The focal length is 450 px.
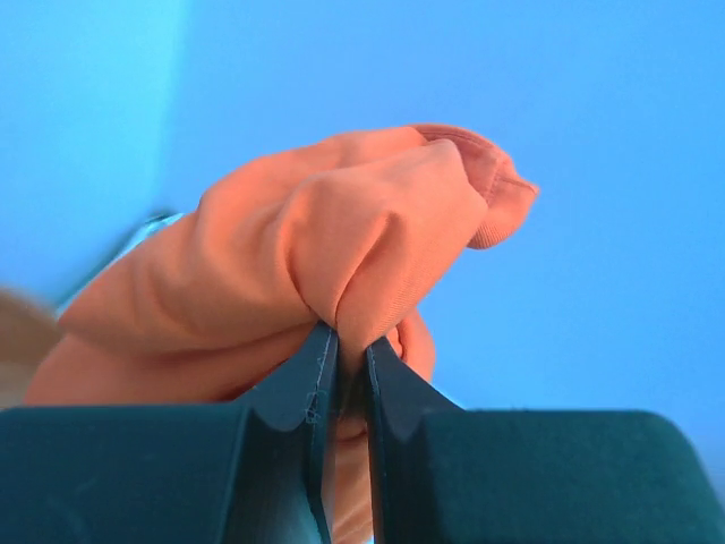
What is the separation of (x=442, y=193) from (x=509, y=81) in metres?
0.385

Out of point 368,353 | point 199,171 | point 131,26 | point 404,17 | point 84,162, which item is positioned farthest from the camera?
point 199,171

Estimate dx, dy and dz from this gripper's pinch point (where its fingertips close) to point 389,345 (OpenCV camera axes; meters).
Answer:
(0.011, 0.000, -0.034)

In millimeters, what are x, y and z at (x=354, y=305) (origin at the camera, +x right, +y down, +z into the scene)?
(0, 8, 117)

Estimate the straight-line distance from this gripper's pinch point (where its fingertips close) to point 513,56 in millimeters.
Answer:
399

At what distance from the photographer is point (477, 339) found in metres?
0.695

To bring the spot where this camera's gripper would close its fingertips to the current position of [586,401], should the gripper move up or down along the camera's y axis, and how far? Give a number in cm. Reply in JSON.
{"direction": "down", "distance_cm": 18.6}

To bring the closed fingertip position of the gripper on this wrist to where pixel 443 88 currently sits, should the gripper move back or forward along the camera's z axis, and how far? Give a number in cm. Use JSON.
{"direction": "forward", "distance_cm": 31.9}

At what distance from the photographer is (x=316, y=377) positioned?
0.094 meters

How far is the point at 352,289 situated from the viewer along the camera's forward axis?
4.65 inches

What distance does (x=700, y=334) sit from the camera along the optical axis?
0.576 meters

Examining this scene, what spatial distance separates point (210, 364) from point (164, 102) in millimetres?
544

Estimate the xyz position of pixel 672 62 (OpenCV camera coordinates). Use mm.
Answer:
(291, -195, 401)

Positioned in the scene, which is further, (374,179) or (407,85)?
(407,85)

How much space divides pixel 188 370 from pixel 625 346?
661 mm

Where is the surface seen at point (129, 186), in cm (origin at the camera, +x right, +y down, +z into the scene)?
(-34.3, -13.7, 67.6)

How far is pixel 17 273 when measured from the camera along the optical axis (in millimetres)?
533

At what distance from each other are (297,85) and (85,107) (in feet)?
0.758

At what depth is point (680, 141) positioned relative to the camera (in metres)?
0.439

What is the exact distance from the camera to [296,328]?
0.127 m

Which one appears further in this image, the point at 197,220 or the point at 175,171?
the point at 175,171

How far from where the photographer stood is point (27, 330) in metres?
0.454

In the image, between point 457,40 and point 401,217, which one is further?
point 457,40

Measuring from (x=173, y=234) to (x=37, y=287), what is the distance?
59.5 centimetres

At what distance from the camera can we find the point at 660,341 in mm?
600

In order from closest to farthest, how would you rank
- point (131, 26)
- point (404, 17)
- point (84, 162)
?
1. point (404, 17)
2. point (131, 26)
3. point (84, 162)

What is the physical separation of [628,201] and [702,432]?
17.63 inches
